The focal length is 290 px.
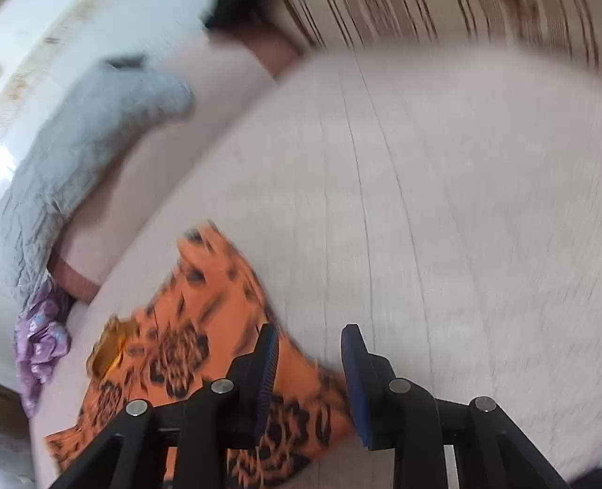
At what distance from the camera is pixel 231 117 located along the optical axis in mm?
504

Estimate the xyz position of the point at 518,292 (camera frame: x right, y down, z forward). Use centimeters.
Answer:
(12.1, 2.6, 12.6)

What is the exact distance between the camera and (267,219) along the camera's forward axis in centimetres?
28.0

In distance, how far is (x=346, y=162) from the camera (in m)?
0.266

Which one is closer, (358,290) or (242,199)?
(358,290)

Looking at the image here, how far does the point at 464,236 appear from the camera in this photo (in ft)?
0.538

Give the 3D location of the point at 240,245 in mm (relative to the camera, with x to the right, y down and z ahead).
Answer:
(-60, 1, 281)

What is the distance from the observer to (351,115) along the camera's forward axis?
12.30 inches

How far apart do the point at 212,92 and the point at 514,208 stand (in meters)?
0.512

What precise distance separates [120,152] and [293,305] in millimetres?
441

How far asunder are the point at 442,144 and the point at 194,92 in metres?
0.442

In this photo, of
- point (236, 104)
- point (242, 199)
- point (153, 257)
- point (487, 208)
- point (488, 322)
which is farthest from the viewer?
point (236, 104)

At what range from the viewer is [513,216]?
0.492 ft

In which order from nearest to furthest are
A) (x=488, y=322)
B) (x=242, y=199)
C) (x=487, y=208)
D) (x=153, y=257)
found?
(x=488, y=322)
(x=487, y=208)
(x=242, y=199)
(x=153, y=257)

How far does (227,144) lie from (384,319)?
41.5 cm

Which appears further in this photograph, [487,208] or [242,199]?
[242,199]

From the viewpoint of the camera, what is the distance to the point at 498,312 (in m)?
0.128

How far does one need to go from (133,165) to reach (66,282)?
298 millimetres

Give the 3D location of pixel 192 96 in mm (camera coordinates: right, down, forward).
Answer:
(-198, -272, 454)

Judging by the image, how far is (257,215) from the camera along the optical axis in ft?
0.963

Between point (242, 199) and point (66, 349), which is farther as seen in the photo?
point (66, 349)

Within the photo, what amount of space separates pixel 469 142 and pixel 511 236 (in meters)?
0.098

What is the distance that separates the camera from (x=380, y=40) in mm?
412
